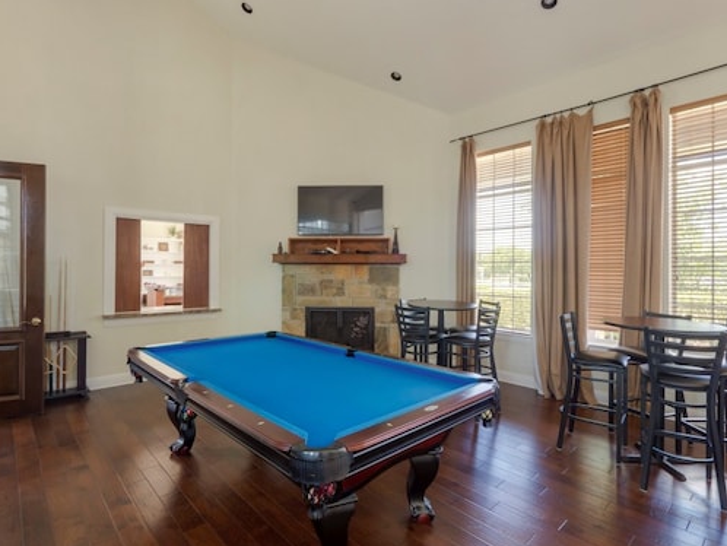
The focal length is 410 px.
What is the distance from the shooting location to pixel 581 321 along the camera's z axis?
4.07 m

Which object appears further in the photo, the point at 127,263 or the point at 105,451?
the point at 127,263

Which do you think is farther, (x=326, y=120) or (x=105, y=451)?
(x=326, y=120)

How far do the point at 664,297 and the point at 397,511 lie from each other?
10.0 ft

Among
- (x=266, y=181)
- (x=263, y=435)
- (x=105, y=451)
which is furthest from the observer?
(x=266, y=181)

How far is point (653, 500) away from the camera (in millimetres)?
2394

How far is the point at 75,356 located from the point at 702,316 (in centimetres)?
610

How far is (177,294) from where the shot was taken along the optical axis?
8.04 meters

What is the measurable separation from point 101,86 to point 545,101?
4.93 m

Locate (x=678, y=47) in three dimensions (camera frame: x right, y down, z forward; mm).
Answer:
(2784, -1996, 3560)

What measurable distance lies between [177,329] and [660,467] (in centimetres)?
499

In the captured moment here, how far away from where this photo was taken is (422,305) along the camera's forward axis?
13.9 ft

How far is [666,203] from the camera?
3652 millimetres

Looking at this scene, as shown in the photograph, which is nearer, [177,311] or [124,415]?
[124,415]

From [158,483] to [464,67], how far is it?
4.84 meters

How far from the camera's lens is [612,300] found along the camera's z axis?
13.1ft

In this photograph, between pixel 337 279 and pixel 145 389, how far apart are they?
2.62 meters

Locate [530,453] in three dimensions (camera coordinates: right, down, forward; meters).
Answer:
(1.24, 1.34, 3.01)

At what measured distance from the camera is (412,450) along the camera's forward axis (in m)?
1.87

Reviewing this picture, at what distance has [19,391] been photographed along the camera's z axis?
376 centimetres

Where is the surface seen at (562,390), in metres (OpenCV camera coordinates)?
(2.09, 1.23, 4.25)

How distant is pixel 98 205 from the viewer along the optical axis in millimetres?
4560

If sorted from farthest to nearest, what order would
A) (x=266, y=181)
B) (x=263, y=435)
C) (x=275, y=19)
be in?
(x=266, y=181)
(x=275, y=19)
(x=263, y=435)
